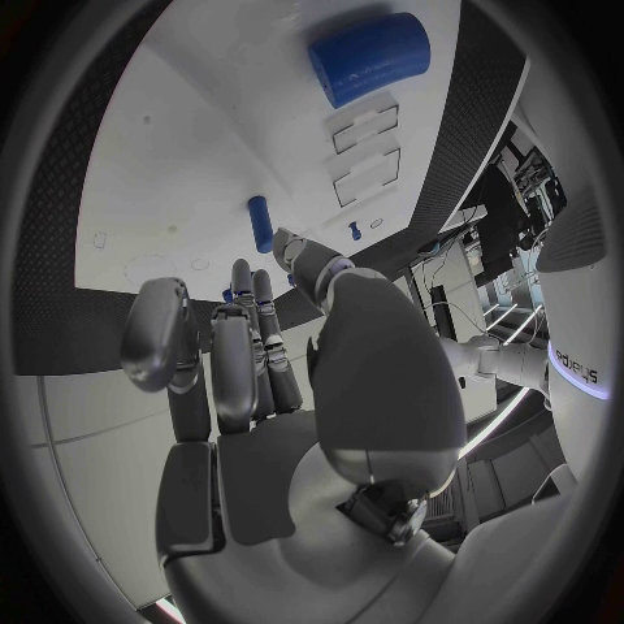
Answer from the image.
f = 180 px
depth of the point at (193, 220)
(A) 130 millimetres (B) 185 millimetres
A
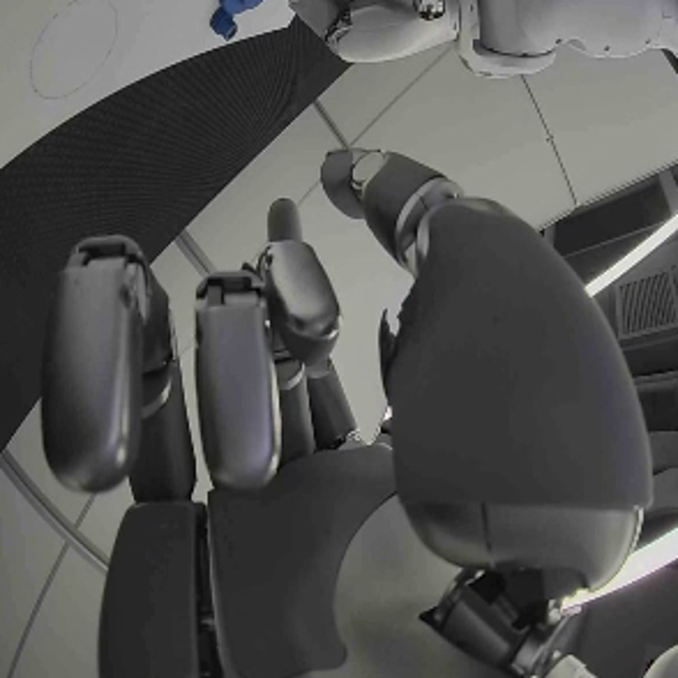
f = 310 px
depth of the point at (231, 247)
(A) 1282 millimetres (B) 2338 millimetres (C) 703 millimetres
A
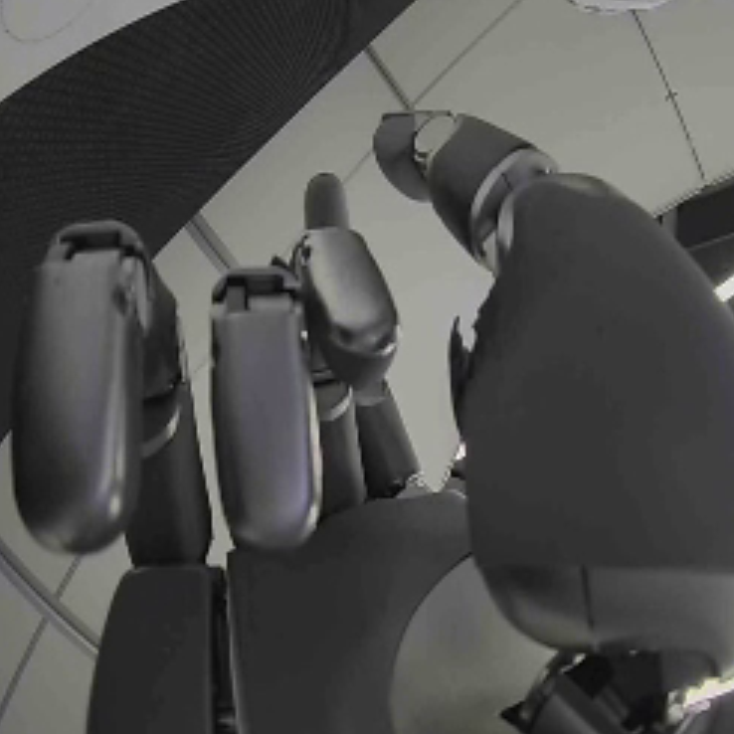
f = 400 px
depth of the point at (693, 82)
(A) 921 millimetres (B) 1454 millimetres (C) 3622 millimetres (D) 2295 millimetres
A
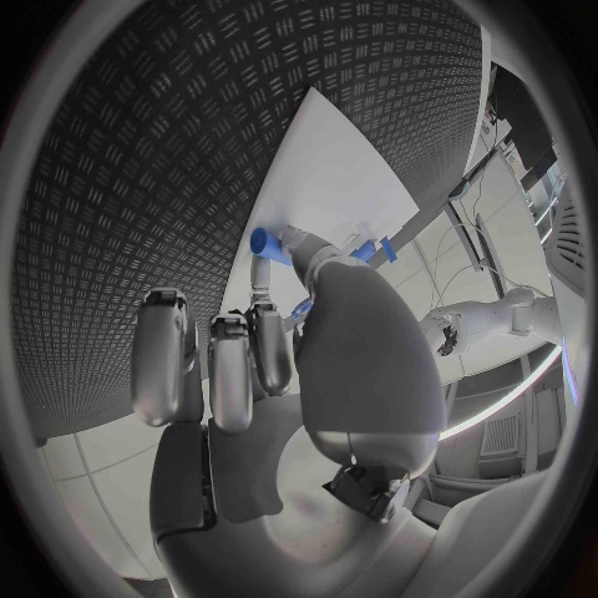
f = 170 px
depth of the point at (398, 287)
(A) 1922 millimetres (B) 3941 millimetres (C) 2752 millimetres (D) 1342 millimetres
D
